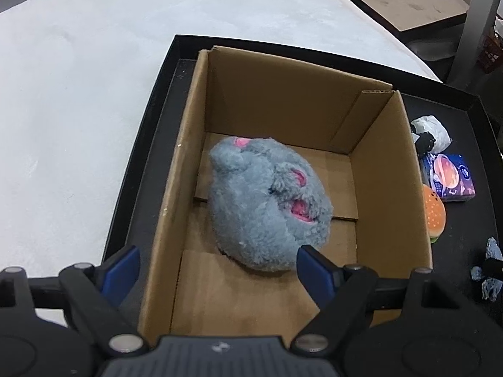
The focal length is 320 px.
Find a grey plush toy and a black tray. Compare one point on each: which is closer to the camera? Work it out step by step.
Grey plush toy: at (266, 202), depth: about 18.1 cm
Black tray: at (466, 228), depth: about 25.0 cm
Depths: 18.1 < 25.0
Closer to the camera: grey plush toy
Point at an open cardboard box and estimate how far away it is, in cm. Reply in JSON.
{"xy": [385, 155], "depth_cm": 20.8}
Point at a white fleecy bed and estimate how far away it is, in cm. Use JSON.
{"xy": [31, 104], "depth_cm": 31.2}
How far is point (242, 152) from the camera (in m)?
0.194
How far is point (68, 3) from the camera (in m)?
0.431
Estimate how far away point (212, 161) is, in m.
0.200
